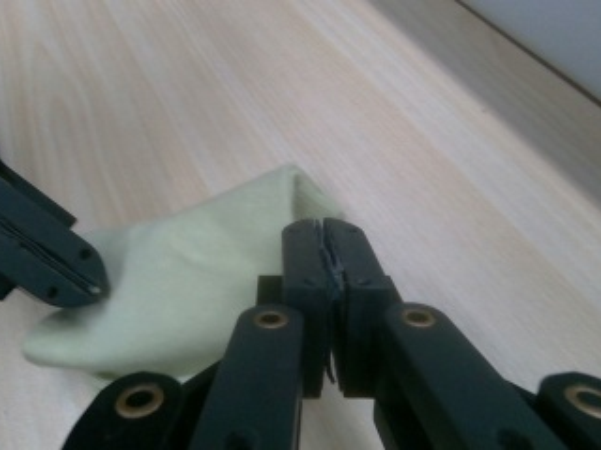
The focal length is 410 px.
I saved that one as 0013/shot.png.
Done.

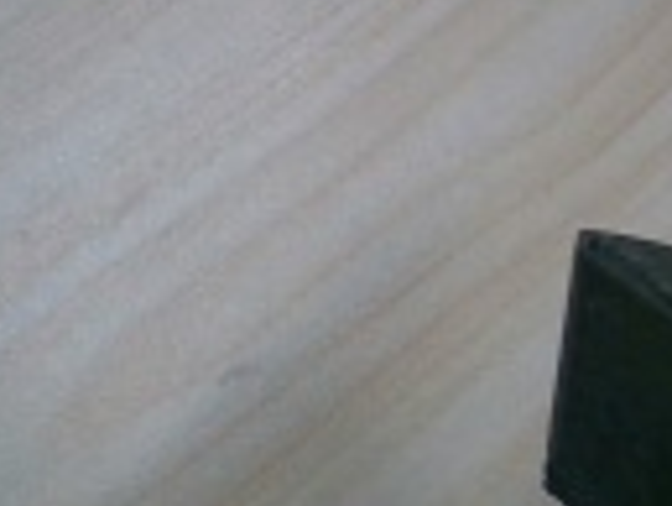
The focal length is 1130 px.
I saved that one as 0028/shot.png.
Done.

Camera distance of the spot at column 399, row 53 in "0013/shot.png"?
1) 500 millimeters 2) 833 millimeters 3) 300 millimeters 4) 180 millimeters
4
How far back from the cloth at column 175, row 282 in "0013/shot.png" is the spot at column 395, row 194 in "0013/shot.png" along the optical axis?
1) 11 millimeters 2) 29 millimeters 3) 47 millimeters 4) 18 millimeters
3
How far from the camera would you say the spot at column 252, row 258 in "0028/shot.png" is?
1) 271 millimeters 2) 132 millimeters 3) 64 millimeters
2
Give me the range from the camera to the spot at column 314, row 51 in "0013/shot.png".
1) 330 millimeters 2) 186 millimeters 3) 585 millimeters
2
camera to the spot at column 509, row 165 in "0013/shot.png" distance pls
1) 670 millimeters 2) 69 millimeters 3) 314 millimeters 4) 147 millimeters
4
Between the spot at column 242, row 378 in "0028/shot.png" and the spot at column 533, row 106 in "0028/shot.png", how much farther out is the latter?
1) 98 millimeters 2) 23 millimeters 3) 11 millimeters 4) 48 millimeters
2
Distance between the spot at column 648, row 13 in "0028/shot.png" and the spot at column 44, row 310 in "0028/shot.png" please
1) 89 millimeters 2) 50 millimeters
1
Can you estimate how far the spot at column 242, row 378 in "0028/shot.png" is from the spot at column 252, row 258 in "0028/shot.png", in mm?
14 millimeters
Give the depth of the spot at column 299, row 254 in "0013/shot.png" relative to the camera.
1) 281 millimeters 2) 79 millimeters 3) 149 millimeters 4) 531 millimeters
2
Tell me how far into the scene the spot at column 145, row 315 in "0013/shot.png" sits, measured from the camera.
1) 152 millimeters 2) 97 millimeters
2
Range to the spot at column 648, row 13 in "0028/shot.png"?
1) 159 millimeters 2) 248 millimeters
1
